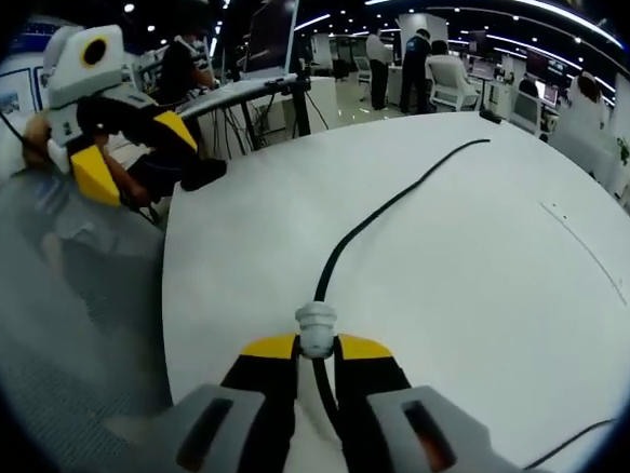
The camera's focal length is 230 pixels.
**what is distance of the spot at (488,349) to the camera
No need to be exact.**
13 cm

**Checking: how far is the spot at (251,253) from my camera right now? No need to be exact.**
25 cm

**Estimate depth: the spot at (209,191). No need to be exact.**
37 cm

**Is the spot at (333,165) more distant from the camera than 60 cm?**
no

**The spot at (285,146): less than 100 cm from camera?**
yes

